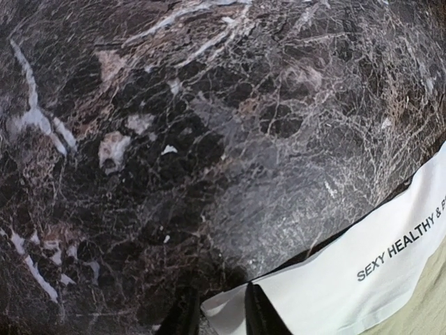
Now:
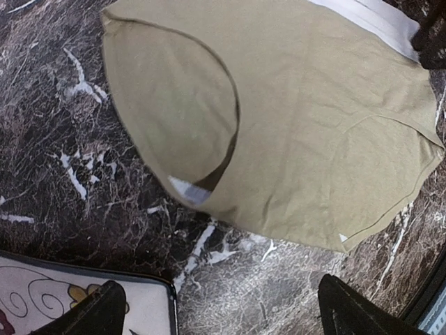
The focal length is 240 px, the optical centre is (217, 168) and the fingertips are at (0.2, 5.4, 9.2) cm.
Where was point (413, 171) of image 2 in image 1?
out of view
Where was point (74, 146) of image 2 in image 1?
[28, 225]
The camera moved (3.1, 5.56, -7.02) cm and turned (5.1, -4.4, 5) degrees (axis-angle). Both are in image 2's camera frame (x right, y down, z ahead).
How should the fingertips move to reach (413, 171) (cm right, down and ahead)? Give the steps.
Match in image 1: out of view, so can't triangulate
Estimated depth ≈ 17.8 cm
Right of the camera ≈ 19.1 cm
Down from the camera ≈ 0.3 cm
From the fingertips = (right, down, depth) − fingertips = (19.1, 0.3, 17.8) − (0.2, 5.4, 9.2) = (18.9, -5.1, 8.6) cm
If I closed now, would that point be between the fingertips? no
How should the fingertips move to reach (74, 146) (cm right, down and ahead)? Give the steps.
Match in image 1: (28, 225)
Lens distortion: too large to triangulate
Estimated depth ≈ 15.5 cm
Right of the camera ≈ -10.6 cm
Down from the camera ≈ -1.6 cm
From the fingertips = (right, down, depth) − fingertips = (-10.6, -1.6, 15.5) − (0.2, 5.4, 9.2) = (-10.8, -7.0, 6.3) cm
If I closed now, would that point be between the fingertips? no
